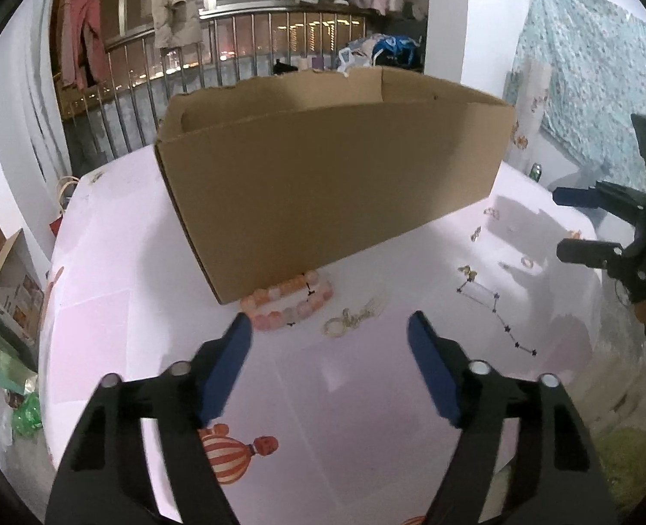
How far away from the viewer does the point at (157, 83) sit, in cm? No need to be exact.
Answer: I'd estimate 141 centimetres.
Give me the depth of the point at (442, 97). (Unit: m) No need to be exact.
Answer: The depth is 0.25 metres.
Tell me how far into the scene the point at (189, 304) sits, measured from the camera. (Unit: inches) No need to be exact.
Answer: Close to 7 inches.
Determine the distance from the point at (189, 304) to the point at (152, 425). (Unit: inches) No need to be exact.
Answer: The distance is about 3 inches.
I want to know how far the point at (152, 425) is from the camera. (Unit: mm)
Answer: It's roughly 106 millimetres from the lens.
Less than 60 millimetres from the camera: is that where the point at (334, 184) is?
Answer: No.
